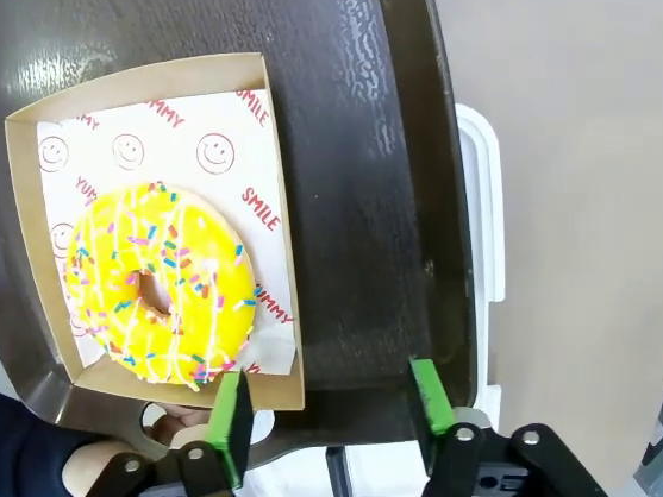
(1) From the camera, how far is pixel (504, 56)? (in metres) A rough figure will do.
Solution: 0.34m.
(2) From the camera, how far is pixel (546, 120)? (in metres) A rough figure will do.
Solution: 0.35m.
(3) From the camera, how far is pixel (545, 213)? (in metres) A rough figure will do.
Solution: 0.37m.
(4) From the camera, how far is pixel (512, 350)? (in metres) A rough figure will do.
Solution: 0.42m.
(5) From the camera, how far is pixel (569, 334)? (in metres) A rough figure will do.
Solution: 0.41m.
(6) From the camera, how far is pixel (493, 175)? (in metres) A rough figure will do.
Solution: 0.34m.
